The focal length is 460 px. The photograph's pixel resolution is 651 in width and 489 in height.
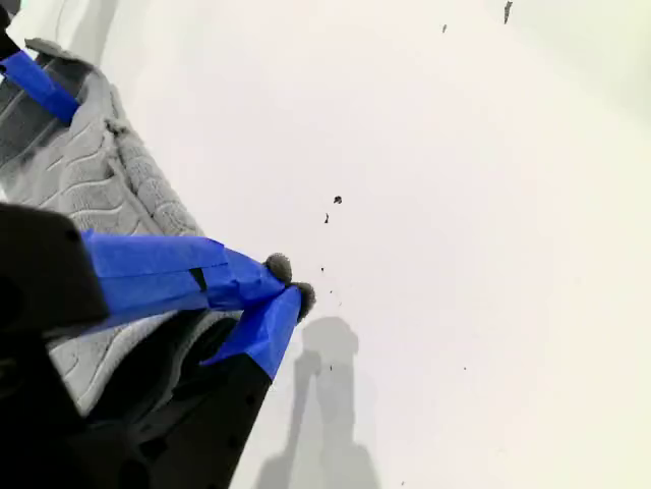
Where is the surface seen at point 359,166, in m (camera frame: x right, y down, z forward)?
(0.011, -0.029, 0.173)

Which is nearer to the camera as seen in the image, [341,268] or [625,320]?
[625,320]

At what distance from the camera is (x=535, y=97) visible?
147 mm

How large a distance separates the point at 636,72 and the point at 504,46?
0.139 feet

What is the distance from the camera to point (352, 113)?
0.604 ft

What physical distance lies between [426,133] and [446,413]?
0.09m

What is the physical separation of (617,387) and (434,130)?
0.10 m

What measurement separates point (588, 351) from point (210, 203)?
15.6cm

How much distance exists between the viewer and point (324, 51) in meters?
0.20

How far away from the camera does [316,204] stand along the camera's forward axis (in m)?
0.18

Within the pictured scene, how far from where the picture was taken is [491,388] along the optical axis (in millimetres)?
126

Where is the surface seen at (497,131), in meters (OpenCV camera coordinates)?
(0.055, -0.036, 0.150)

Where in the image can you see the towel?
(93,173)

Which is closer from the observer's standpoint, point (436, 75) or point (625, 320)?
point (625, 320)

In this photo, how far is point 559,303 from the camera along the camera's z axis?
0.12 m

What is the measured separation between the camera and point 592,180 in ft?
0.43

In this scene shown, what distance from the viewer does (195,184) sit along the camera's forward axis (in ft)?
0.71
